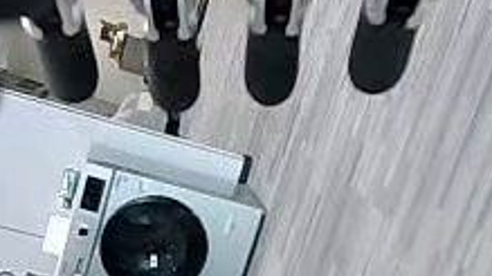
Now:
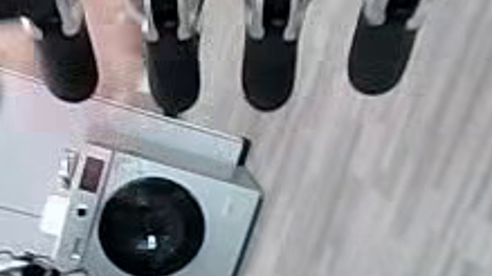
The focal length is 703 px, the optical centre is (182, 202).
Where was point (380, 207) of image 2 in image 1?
[384, 225]
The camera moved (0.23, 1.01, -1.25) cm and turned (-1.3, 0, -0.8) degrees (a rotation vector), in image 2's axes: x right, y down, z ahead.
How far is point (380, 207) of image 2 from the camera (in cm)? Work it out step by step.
In image 1: (384, 225)
Lens distortion: small
Without the rotation = (384, 225) rotated by (1.3, 0, 0.8) degrees = (384, 212)
Shift in y = 212 − 207 = 5 px, too small to triangulate
Estimated depth ≈ 138.7 cm
